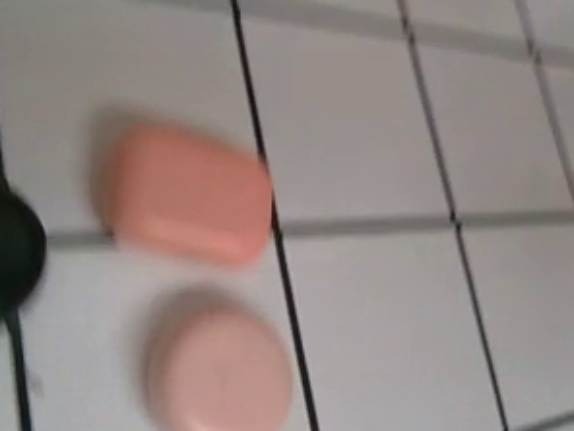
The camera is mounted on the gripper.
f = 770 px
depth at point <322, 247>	0.312 meters
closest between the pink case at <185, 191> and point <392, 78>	the pink case at <185, 191>
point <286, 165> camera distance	0.314 meters
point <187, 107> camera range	0.297 meters
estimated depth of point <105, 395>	0.249 meters
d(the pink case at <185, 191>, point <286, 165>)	0.063 meters
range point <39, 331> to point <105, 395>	0.029 meters
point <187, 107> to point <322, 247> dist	0.077 meters
